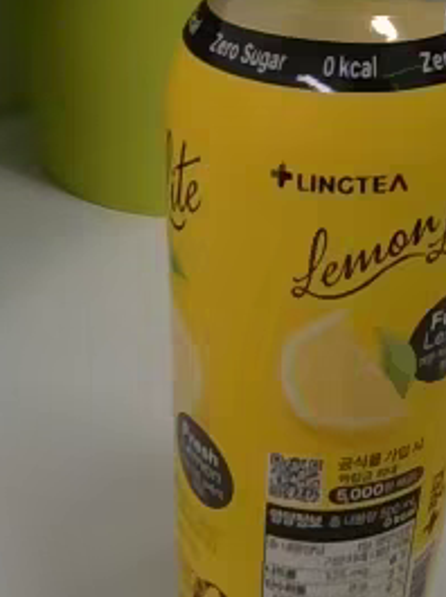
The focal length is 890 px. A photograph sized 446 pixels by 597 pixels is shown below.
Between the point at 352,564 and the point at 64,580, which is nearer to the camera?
the point at 352,564

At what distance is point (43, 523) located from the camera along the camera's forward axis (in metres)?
0.272

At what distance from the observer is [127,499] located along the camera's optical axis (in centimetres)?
27.9

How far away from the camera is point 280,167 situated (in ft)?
0.435

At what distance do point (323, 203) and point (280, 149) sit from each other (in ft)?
0.035

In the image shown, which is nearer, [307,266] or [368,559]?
[307,266]

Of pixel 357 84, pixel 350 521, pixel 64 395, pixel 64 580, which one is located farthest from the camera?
pixel 64 395

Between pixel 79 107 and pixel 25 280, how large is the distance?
0.275 ft

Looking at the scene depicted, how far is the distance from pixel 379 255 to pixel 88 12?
264 millimetres

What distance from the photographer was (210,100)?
0.136m

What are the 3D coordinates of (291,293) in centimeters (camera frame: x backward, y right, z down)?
(-14.4, 1.1, -0.1)

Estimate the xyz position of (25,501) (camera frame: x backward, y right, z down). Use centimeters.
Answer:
(-27.9, -6.1, 6.2)

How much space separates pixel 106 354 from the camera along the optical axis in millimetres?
337

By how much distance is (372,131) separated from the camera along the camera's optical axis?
12.8 cm

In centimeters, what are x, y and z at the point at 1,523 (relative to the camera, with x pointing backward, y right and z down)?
(-27.2, -6.6, 6.7)

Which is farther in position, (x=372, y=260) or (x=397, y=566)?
(x=397, y=566)

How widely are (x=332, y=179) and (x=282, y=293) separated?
0.023 m

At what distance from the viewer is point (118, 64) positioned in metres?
0.374

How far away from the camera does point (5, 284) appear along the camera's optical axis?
0.376 m

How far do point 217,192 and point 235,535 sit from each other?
78 millimetres

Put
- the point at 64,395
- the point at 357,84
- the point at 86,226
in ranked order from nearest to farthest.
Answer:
the point at 357,84
the point at 64,395
the point at 86,226

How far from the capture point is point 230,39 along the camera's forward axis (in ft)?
0.439
